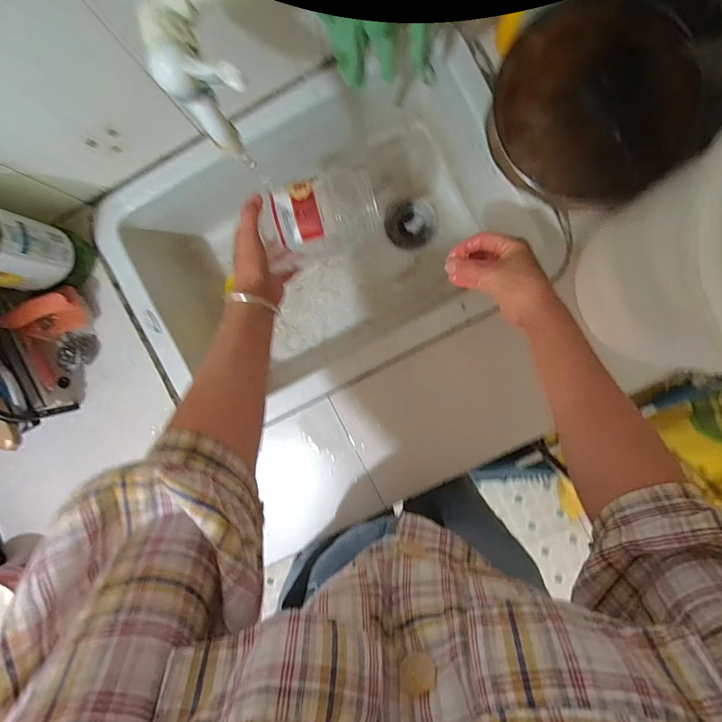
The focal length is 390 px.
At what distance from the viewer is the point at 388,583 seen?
26.3 centimetres

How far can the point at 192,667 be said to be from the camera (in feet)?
0.62

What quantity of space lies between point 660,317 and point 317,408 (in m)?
0.42

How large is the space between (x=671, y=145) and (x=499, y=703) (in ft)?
1.95

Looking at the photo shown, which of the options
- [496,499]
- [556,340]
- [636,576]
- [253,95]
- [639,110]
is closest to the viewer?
[636,576]

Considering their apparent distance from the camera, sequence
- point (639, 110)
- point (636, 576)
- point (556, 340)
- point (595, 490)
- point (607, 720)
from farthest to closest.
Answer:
point (639, 110)
point (556, 340)
point (595, 490)
point (636, 576)
point (607, 720)

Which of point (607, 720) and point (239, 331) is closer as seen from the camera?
point (607, 720)

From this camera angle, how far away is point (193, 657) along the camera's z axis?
0.632 feet

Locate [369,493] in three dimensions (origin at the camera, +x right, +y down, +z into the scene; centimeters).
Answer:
(1.2, 19.5, 57.7)

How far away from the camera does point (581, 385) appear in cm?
35.6

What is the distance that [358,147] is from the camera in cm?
69.4

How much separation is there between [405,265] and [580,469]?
477mm

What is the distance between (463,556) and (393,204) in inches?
24.22

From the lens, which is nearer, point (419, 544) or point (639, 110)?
point (419, 544)

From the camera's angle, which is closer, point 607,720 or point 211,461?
point 607,720

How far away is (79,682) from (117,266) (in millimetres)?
548

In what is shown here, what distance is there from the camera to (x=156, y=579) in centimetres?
21.4

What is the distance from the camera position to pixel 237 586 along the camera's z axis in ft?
0.76

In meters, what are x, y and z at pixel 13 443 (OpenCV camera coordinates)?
(-0.436, 0.103, 0.490)

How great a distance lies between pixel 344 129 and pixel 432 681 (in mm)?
700

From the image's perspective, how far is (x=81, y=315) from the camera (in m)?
0.57

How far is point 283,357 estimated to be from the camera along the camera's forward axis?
735mm

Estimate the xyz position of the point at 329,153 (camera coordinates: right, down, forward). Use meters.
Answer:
(-0.054, -0.353, 0.666)
